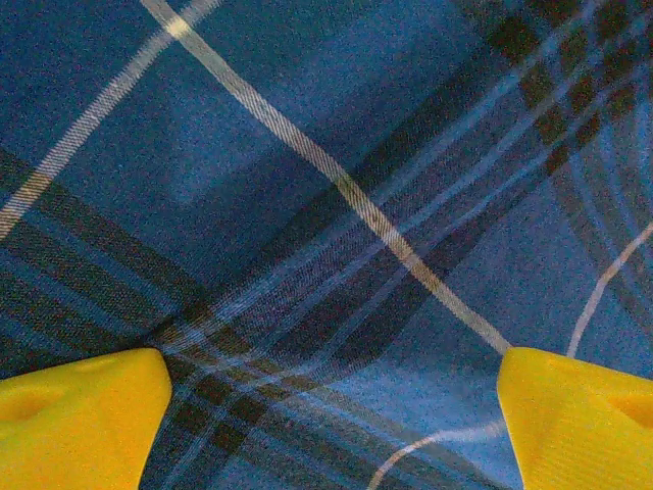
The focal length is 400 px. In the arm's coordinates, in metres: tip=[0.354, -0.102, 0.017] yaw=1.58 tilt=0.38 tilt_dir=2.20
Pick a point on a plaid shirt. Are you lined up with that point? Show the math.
Plaid shirt: at (327, 204)
Spot straight below the gripper: (325, 360)
Gap right in the image ≈ 0.000 m
Gap up in the image ≈ 0.038 m
Image right, in the arm's axes = (cos(yaw), sin(yaw)) = (cos(1.58), sin(1.58)) = (-0.009, 1.000)
Image up, in the arm's axes = (-sin(yaw), cos(yaw)) = (-1.000, -0.009)
Move = gap right × image right + gap up × image up = 0.000 × (-0.009, 1.000) + 0.038 × (-1.000, -0.009) = (-0.038, 0.000) m
Goal = tip + move = (0.354, -0.102) + (-0.038, 0.000) = (0.316, -0.102) m
Length of the move = √((-0.038)² + 0.000²) = 0.038 m
Lined up (within 0.02 m)? 0.038 ≥ 0.02, so no
